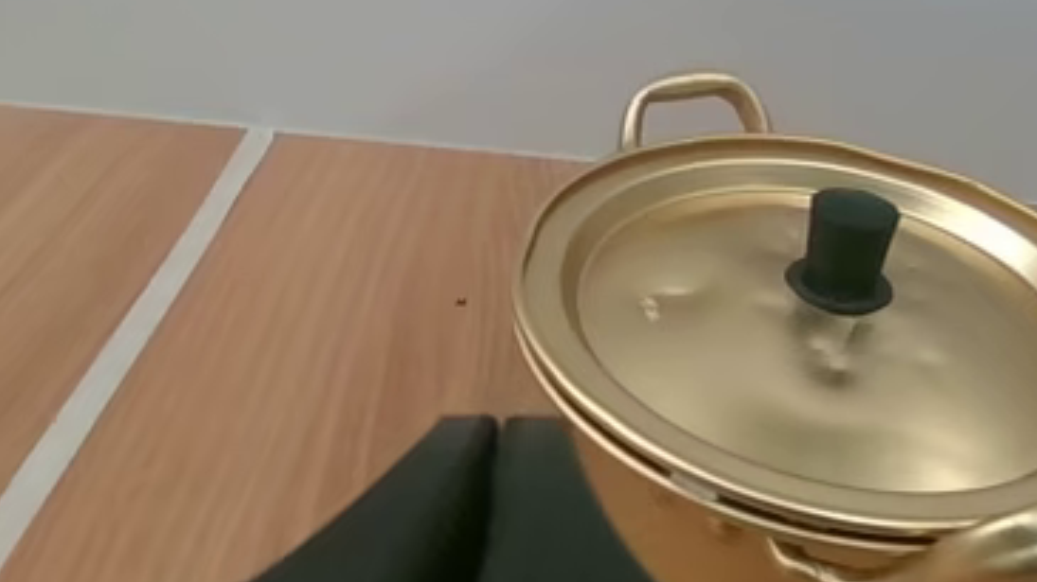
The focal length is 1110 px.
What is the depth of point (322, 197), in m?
0.45
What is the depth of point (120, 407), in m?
0.34
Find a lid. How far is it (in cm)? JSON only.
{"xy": [833, 336], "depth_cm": 27.0}
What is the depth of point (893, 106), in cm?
48.4
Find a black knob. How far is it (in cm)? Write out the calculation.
Pixel: (839, 276)
Endpoints: (836, 313), (849, 189)
Size in pixels = sqrt((849 - 836)**2 + (313 - 189)**2) = 125 px
Real size ~ 3.2 cm
Distance from the camera = focal length * real size / size in pixels = 1110 * 3.2 / 125 = 28.4 cm
